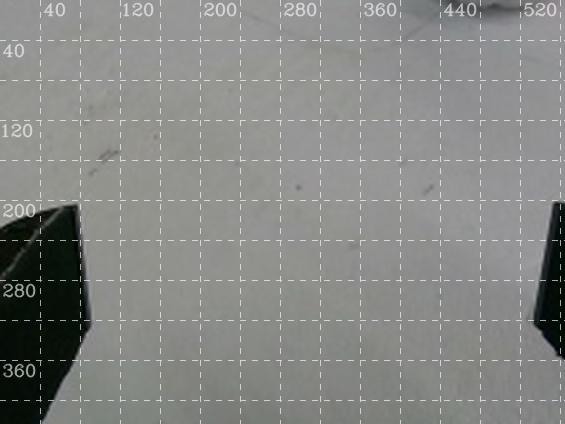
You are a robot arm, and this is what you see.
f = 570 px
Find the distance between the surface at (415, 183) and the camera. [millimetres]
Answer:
195 mm
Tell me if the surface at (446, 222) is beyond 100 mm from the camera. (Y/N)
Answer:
Y
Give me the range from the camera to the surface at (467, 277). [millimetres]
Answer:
170 mm
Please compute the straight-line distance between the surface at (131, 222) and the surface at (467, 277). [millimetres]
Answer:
116 mm
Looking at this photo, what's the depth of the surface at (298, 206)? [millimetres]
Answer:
197 mm
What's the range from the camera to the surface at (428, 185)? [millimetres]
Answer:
193 mm
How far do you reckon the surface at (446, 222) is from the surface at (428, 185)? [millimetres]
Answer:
16 mm
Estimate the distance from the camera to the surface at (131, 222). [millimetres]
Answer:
205 mm
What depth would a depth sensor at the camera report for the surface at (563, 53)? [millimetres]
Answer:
221 mm
